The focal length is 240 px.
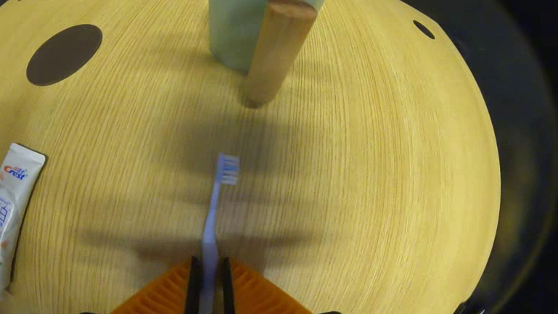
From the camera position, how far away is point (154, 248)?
10.6 centimetres

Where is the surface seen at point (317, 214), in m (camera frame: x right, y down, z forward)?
(0.025, 0.039, 0.139)

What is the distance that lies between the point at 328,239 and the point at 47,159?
0.636 feet

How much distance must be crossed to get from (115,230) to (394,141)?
0.209 m

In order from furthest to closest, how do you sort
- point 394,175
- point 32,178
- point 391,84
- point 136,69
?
point 391,84
point 394,175
point 136,69
point 32,178

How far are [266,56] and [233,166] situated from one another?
2.80 inches

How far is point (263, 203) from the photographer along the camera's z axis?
0.429ft

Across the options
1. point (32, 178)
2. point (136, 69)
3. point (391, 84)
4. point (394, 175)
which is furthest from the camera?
point (391, 84)

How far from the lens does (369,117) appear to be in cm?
17.2

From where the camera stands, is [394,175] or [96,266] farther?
[394,175]

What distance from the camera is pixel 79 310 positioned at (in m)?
0.075

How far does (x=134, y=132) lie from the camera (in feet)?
0.390

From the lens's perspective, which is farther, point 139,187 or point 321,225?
point 321,225

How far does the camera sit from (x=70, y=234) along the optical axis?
0.089m

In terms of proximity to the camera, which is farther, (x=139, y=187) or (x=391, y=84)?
(x=391, y=84)

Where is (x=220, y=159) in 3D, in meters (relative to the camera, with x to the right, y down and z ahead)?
(-0.033, 0.002, 0.130)

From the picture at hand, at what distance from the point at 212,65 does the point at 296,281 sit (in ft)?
0.557

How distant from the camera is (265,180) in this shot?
13.5 centimetres

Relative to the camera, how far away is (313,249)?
13.3cm

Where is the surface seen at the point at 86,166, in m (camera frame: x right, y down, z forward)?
(-0.113, 0.006, 0.104)

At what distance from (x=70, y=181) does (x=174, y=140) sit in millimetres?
75

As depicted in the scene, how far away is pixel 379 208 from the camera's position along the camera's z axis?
0.154 meters

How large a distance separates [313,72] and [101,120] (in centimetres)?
15.6
